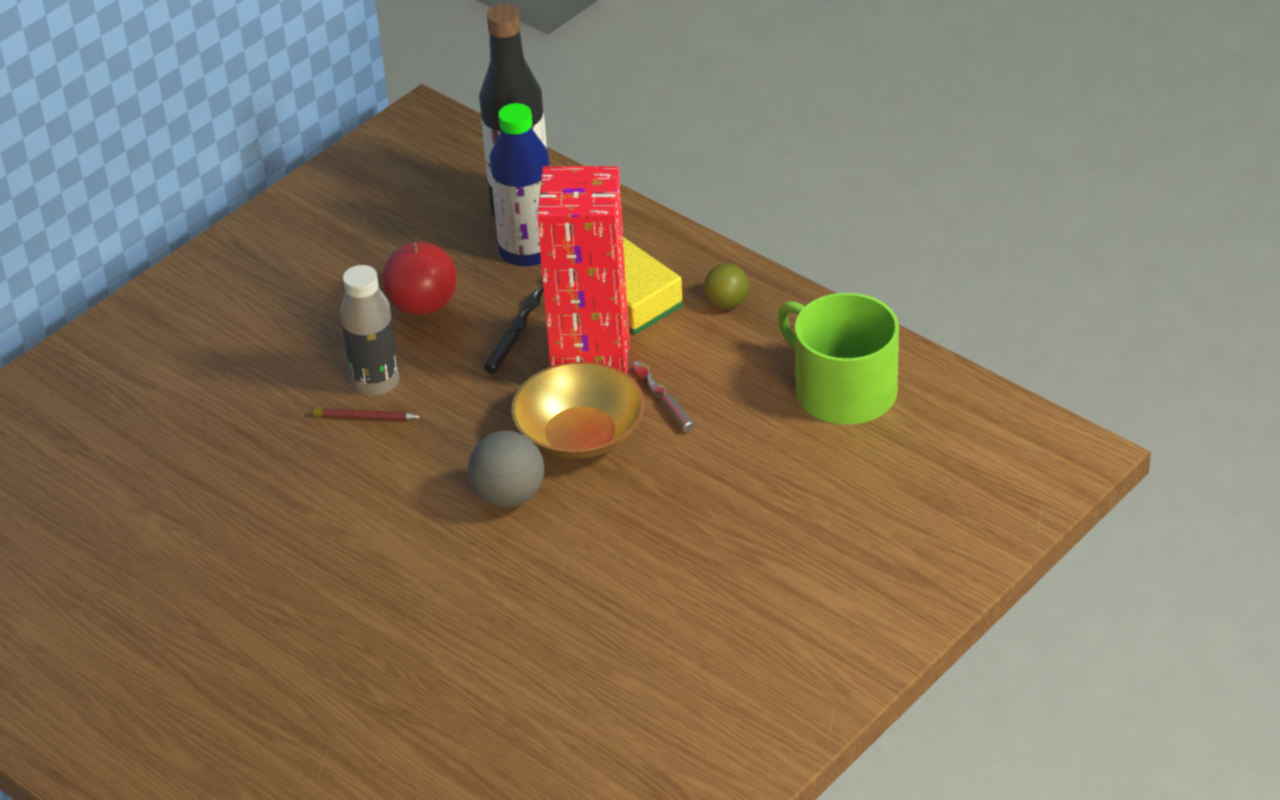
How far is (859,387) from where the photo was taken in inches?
97.90

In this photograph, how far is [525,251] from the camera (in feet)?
8.813

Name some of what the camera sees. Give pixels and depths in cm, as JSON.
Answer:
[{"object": "mug", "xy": [844, 356], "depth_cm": 257.7}]

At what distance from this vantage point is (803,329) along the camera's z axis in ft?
8.290

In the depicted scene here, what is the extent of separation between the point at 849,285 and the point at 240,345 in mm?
1596

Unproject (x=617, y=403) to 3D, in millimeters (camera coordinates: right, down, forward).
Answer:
(-20, 3, 2532)

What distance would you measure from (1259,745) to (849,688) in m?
1.276

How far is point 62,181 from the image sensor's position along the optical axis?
2.682 metres

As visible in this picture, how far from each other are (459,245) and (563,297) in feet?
0.866

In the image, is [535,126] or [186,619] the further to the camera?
[535,126]

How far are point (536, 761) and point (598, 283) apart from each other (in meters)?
0.460

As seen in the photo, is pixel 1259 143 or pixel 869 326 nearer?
pixel 869 326

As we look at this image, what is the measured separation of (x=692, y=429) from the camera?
99.02 inches

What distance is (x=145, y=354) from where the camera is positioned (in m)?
2.630

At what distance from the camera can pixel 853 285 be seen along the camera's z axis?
407.3cm

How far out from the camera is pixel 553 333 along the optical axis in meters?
2.523

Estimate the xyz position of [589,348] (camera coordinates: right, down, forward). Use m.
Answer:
(-0.046, -0.046, 2.533)

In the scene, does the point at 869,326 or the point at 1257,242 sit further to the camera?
the point at 1257,242
